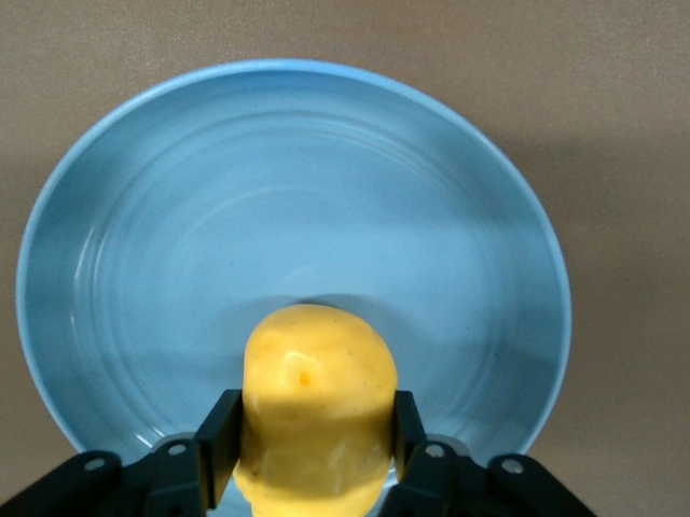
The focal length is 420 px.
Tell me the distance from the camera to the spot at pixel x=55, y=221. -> Estimated at 140 mm.
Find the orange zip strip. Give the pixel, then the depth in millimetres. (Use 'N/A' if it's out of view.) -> N/A
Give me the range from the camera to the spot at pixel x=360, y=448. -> 133 mm or so.
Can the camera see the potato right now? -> yep
